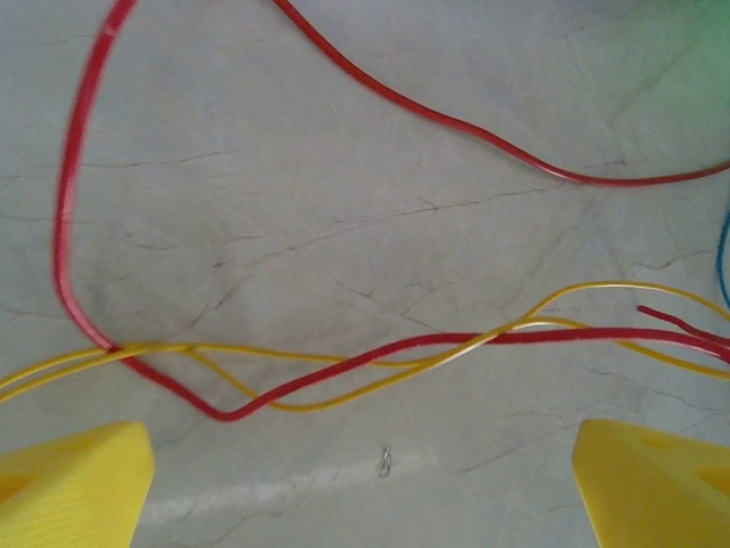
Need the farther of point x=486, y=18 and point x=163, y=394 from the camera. Point x=486, y=18, it's more distant.
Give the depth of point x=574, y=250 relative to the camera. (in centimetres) About 18.3 cm.
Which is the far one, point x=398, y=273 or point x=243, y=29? point x=398, y=273
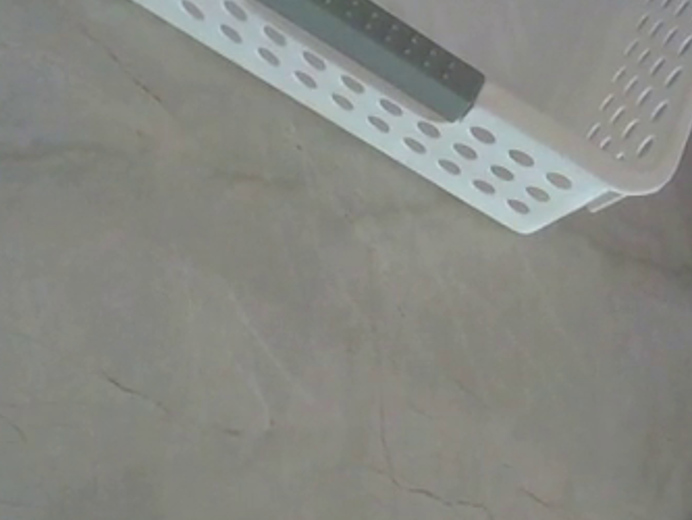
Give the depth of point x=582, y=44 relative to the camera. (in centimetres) About 34.8 cm.
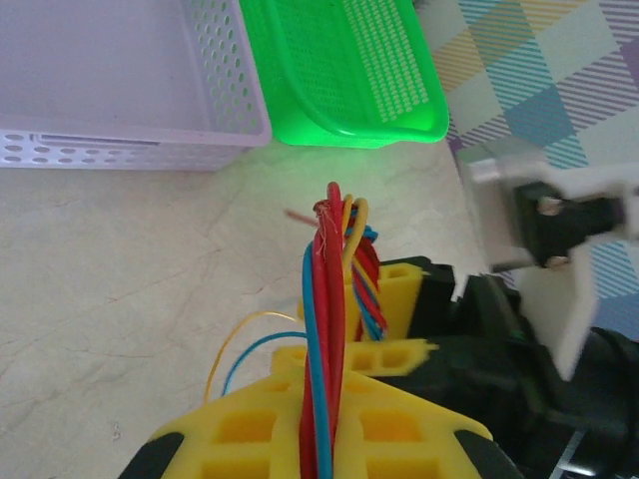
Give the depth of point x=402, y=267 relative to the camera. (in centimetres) About 19.6 cm.
